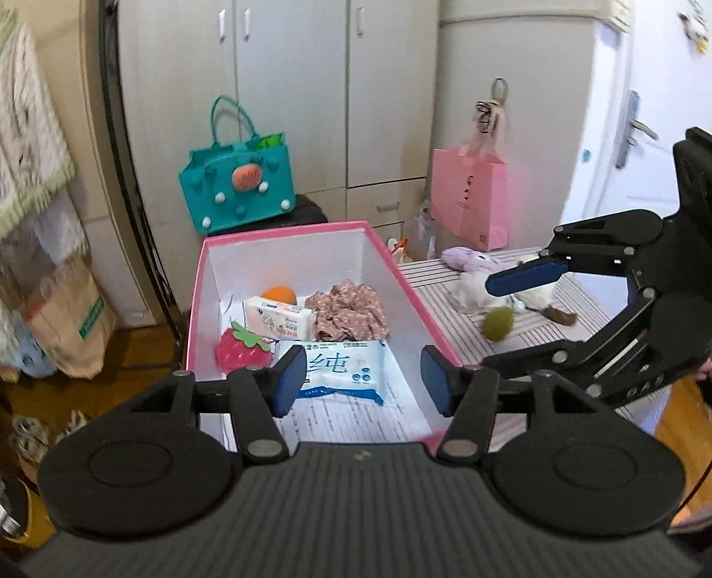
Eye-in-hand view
[request] I want to know how far pixel x=325, y=99 is from the camera.
[A] 1.982 m
[B] 4.141 m
[C] 0.949 m
[reply] C
[request] How far into the scene is pixel x=411, y=399, counting from the camera?
[A] 0.885 m
[B] 0.201 m
[C] 0.330 m
[D] 0.540 m
[reply] C
[request] Depth estimate for pixel x=184, y=203, please.
[A] 1.419 m
[B] 0.942 m
[C] 0.626 m
[D] 0.415 m
[reply] B
[request] Say the depth of pixel x=293, y=303.
[A] 1.811 m
[B] 0.679 m
[C] 0.415 m
[D] 1.109 m
[reply] C
